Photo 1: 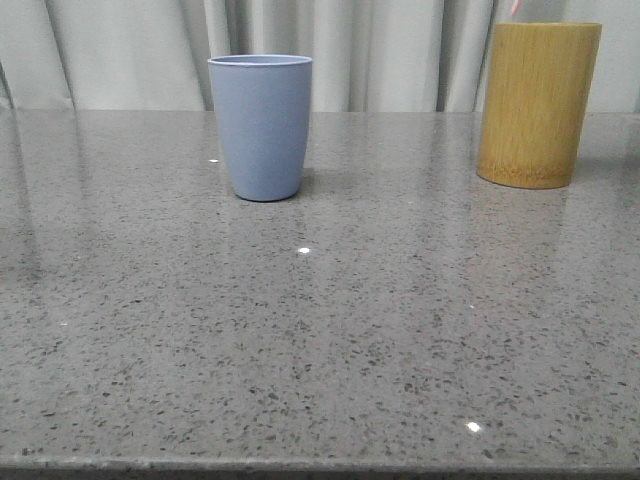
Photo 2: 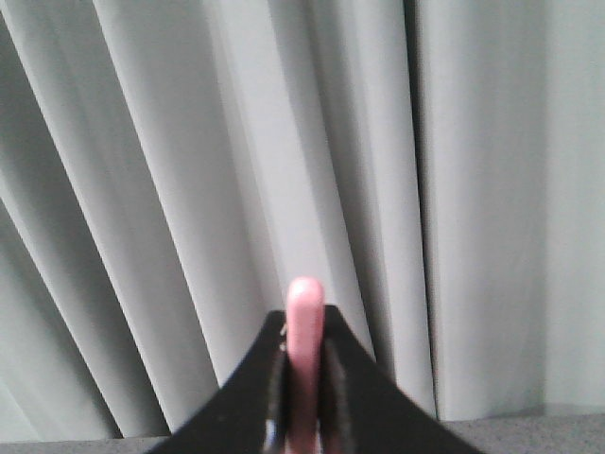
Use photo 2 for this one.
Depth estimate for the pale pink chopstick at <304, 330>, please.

9.4 cm

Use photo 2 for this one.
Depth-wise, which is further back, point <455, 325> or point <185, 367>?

point <185, 367>

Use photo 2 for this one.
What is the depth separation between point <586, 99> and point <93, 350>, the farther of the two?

15.5 cm

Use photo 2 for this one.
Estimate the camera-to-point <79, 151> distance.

45.2 cm

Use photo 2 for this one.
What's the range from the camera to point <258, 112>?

41.7 cm

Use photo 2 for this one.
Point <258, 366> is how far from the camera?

8.5 cm

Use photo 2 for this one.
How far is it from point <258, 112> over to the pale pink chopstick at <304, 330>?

34.5 cm

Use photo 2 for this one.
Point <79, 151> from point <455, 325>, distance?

40.2 cm

